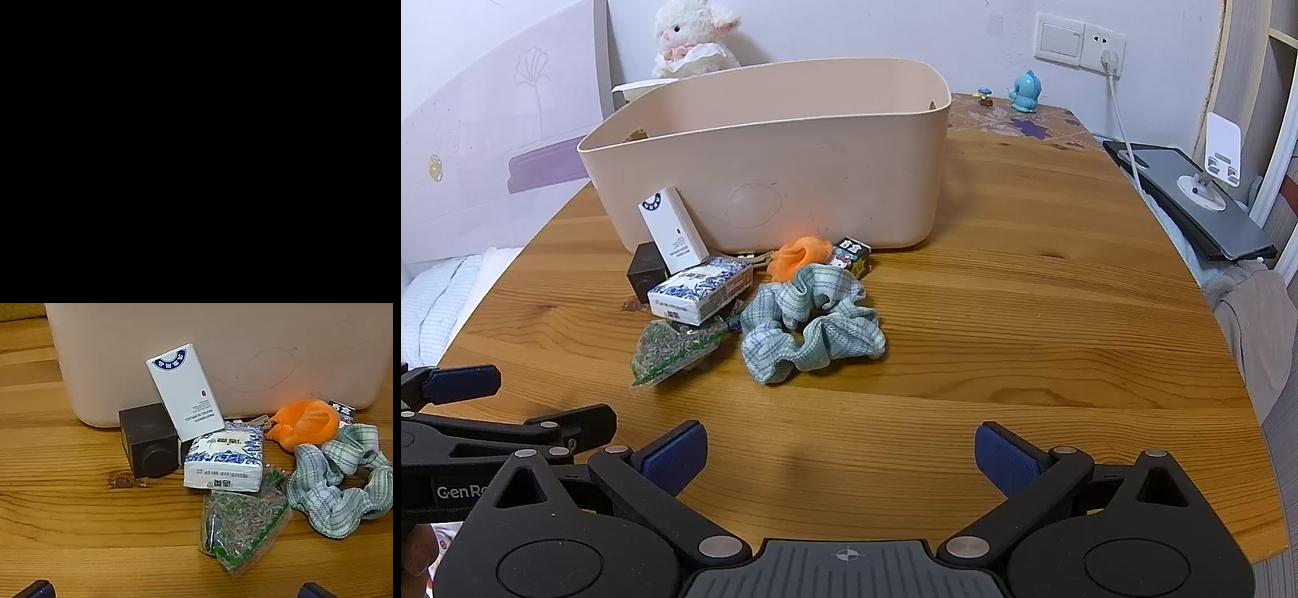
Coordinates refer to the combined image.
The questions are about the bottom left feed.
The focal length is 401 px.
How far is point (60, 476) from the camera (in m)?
0.277
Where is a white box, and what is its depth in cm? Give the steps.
Position in the image: (185, 390)
Edges: (168, 352), (203, 435)
Span in pixels = √((203 - 168)² + (435 - 352)²) = 90 px
Real span ≈ 5.9 cm
Depth = focal length × real span / span in pixels = 401 × 5.9 / 90 = 26.3 cm
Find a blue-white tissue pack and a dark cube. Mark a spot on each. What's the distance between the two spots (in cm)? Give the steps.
Blue-white tissue pack: at (224, 456), depth ≈ 23.7 cm
Dark cube: at (147, 439), depth ≈ 25.6 cm
Difference in the image plane ≈ 4.9 cm
Depth difference = 25.6 - 23.7 = 1.9 cm
Distance = √(difference in the image plane² + depth difference²) = √(4.9² + 1.9²) = 5.3 cm
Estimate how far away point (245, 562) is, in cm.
20.4
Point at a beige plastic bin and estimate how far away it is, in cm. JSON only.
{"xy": [230, 323], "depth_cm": 23.8}
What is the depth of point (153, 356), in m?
0.252
